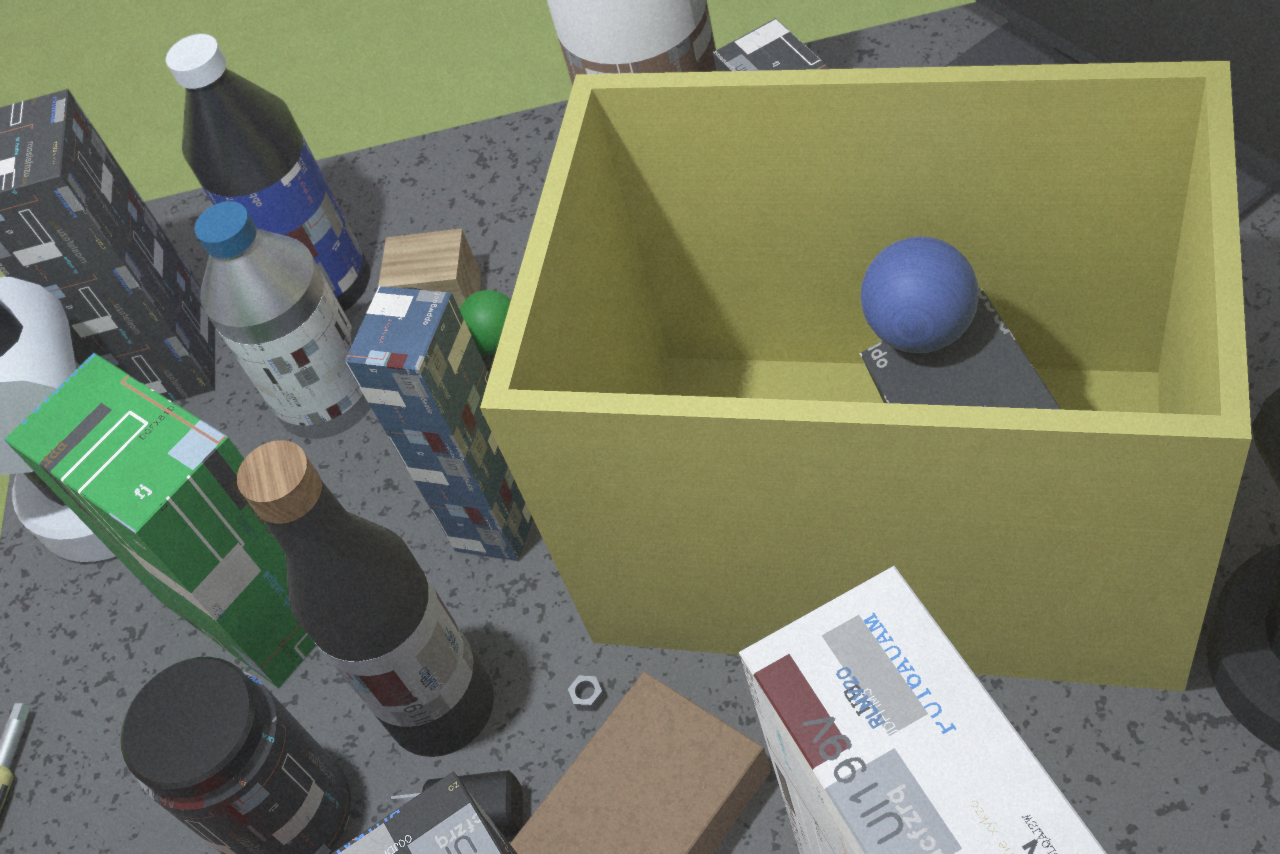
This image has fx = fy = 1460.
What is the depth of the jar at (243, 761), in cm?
63.8
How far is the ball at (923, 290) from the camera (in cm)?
69.9
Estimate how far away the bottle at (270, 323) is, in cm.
82.4
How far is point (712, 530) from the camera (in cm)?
66.2
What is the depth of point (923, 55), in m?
0.995
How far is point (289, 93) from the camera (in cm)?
243.5
